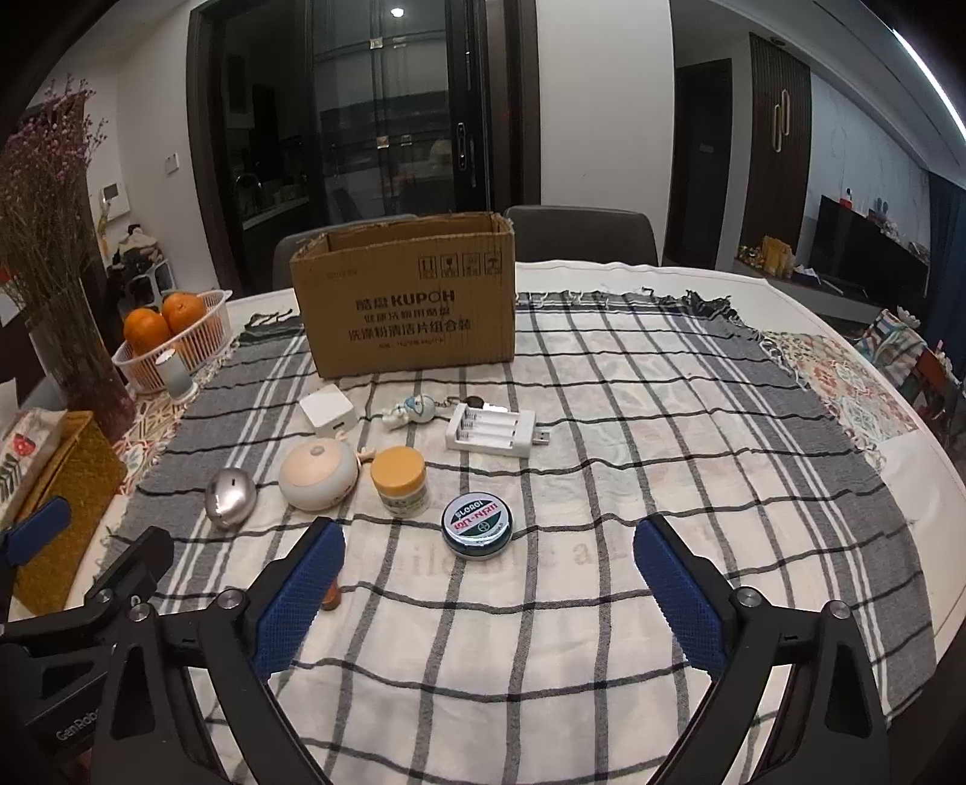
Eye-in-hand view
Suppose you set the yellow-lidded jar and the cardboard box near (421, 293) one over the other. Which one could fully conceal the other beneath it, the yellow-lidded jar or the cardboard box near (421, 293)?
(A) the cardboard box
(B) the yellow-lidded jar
(A)
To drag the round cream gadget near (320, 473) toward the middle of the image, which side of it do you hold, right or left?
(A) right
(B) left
(A)
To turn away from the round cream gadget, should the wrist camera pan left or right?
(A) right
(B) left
(A)
